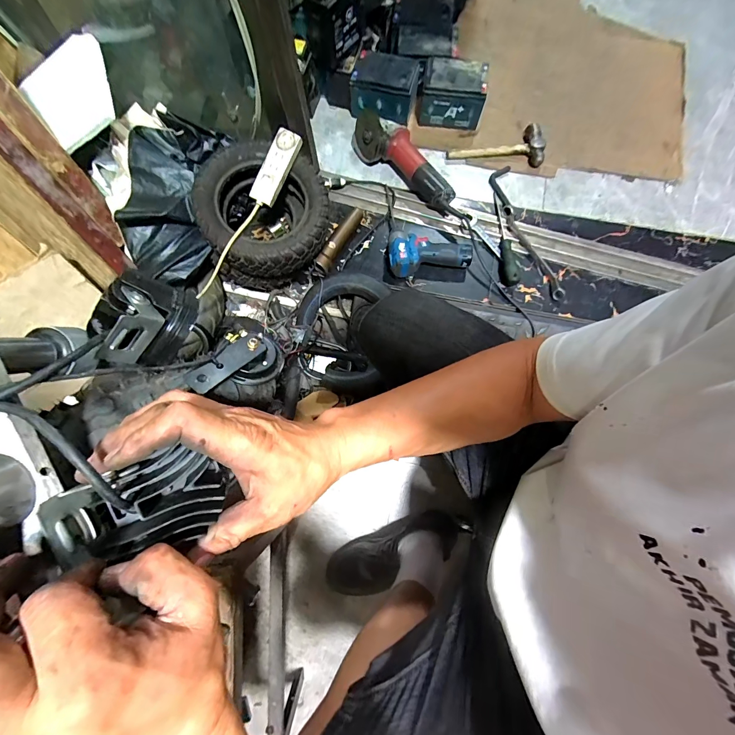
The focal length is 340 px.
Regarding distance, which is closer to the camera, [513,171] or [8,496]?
[8,496]

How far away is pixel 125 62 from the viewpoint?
790 millimetres

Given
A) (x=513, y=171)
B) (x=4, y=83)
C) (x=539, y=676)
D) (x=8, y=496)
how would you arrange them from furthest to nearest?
1. (x=513, y=171)
2. (x=4, y=83)
3. (x=539, y=676)
4. (x=8, y=496)

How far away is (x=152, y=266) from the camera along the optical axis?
2.266ft

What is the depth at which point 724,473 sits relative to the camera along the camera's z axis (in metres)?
0.190

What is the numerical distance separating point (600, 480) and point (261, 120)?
2.761 feet

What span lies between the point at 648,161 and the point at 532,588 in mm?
1055

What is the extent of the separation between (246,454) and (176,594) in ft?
0.270

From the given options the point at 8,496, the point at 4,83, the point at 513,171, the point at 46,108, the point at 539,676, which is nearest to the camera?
the point at 8,496

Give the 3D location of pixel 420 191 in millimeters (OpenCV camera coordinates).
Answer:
(129, -428, 819)

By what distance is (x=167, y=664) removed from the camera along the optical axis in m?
0.164

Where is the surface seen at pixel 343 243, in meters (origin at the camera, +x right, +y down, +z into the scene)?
(-0.057, -0.292, 0.792)

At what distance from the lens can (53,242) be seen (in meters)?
0.619

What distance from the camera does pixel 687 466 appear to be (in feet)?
0.687

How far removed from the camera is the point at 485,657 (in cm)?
47.2

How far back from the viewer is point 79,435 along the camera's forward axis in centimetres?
27.7

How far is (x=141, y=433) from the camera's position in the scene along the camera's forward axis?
0.206 meters

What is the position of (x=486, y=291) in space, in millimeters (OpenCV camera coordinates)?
(277, -177, 785)

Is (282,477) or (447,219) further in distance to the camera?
(447,219)

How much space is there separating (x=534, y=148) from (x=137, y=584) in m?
1.078

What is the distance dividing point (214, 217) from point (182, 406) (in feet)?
1.847

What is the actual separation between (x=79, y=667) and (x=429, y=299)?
0.423 metres

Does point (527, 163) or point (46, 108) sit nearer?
point (46, 108)
